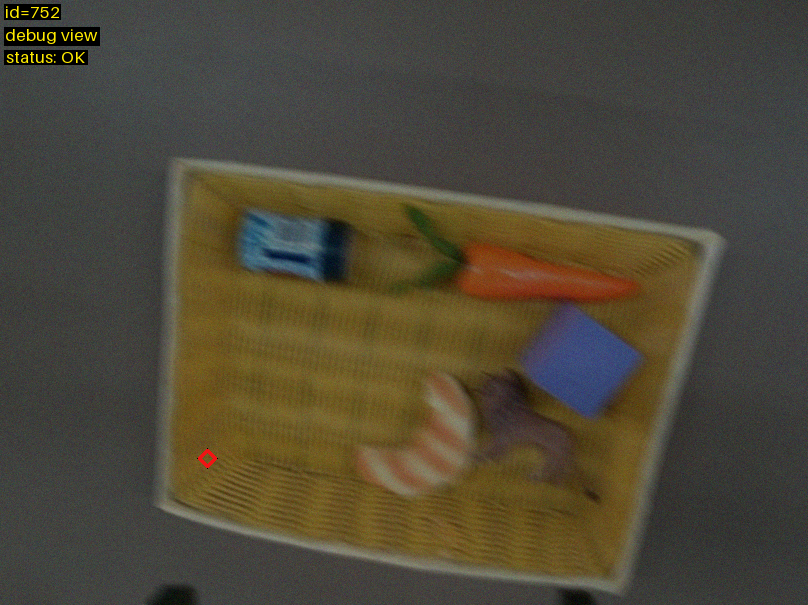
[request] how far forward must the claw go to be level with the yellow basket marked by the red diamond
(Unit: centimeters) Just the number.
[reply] 36.5
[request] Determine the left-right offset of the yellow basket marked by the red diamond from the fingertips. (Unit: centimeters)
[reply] 17.4 to the left
